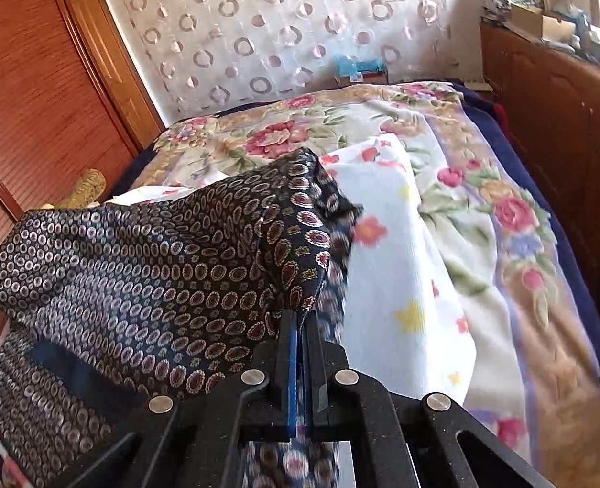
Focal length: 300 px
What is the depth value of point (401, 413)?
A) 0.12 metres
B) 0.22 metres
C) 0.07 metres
C
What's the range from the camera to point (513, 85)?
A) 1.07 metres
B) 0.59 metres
A
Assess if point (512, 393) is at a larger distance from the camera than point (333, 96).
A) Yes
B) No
B
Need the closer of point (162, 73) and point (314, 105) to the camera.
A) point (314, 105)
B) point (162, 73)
A
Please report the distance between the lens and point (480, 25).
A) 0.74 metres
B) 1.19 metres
B
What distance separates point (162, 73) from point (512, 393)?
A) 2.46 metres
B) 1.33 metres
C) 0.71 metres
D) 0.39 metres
A
